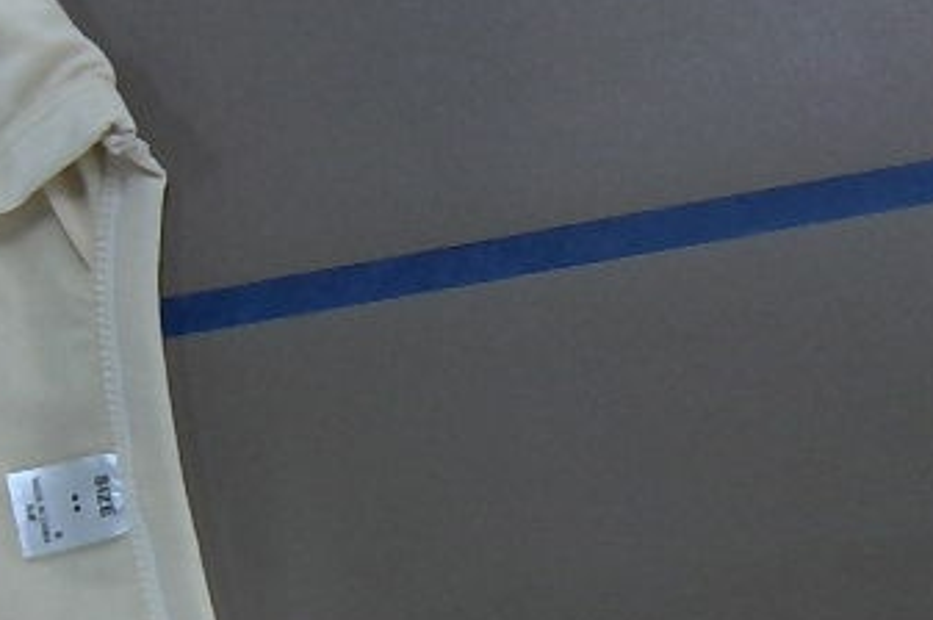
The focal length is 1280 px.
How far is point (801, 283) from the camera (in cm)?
29.4
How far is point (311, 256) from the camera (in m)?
0.306
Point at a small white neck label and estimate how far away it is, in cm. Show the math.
Location: (67, 505)
Edges: (15, 515), (124, 494)
Size in the image = √((124 - 15)² + (515 - 494)²) = 111 px
Real size ≈ 2.7 cm
Depth = focal length × real size / size in the image = 1280 × 2.7 / 111 = 31.1 cm
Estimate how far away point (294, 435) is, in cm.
30.3
